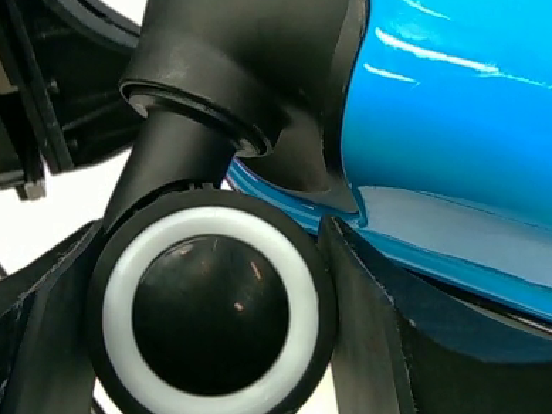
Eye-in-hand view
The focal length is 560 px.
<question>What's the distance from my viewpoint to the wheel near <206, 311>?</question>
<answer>116 mm from the camera.</answer>
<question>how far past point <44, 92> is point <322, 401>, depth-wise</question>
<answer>About 106 mm.</answer>
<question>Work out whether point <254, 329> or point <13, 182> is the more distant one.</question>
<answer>That's point <13, 182>.</answer>
